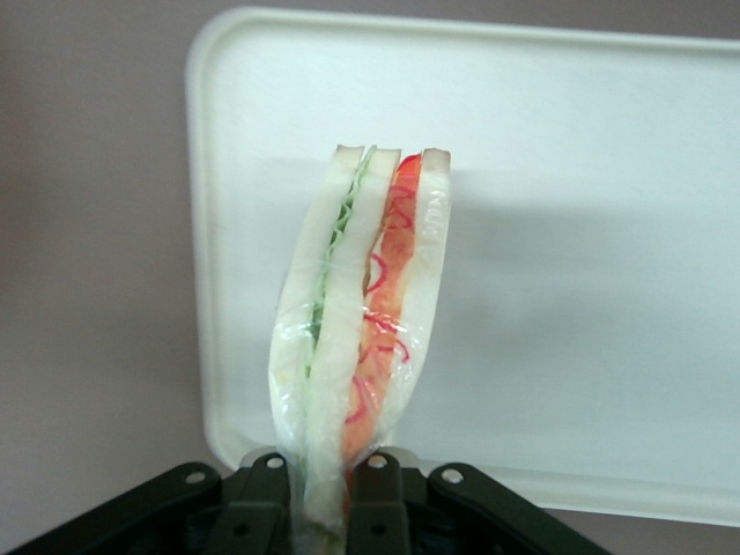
- the point at x=700, y=227 z distance from camera: 0.23 m
- foreground pick, the point at x=250, y=502 vs the point at x=209, y=26: The point at x=250, y=502
- the point at x=93, y=493 camera distance: 0.32 m
- depth to the point at x=638, y=219: 0.23 m
